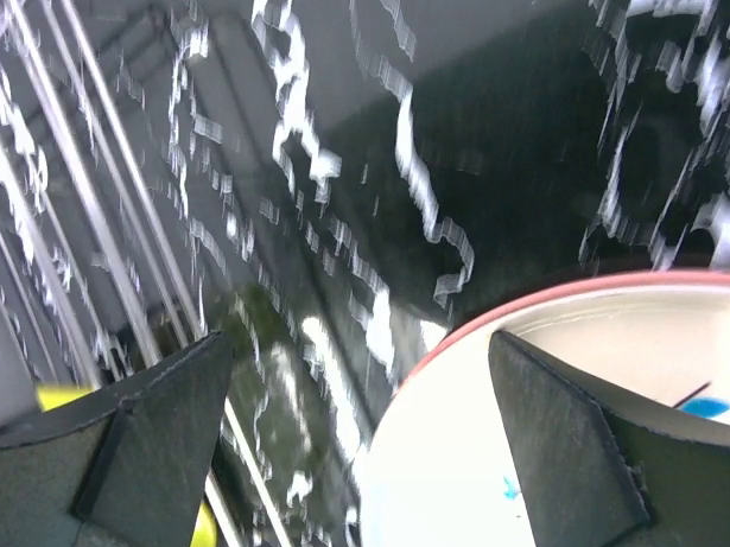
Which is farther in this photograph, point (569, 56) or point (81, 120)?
point (81, 120)

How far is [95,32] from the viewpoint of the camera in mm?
228

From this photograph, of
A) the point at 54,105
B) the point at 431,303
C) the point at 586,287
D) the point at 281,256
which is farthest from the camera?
the point at 54,105

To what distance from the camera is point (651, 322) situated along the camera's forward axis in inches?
5.25

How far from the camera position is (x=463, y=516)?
0.175m

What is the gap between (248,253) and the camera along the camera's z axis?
0.699 ft

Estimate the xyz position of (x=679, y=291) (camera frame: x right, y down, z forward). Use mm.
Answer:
(86, 5, 126)

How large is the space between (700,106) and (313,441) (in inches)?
7.69

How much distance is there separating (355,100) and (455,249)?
6.7 centimetres

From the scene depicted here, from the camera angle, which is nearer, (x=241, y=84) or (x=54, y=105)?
(x=241, y=84)

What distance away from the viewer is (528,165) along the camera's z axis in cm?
15.1

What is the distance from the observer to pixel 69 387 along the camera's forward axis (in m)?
0.311

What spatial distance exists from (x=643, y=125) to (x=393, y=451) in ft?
0.442

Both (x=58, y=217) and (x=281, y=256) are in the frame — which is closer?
(x=281, y=256)

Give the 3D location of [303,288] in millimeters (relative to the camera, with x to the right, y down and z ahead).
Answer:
(-27, 7, 203)

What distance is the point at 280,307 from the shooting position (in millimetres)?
211

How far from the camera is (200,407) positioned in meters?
0.117

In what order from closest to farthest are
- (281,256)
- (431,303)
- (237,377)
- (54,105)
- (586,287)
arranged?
1. (586,287)
2. (431,303)
3. (281,256)
4. (237,377)
5. (54,105)

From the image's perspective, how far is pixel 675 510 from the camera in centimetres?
6.0

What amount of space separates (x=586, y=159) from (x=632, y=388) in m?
0.072

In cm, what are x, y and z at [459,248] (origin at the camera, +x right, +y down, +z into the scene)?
(3.4, -0.9, 16.8)

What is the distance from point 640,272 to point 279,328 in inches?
5.74

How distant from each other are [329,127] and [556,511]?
0.481 ft
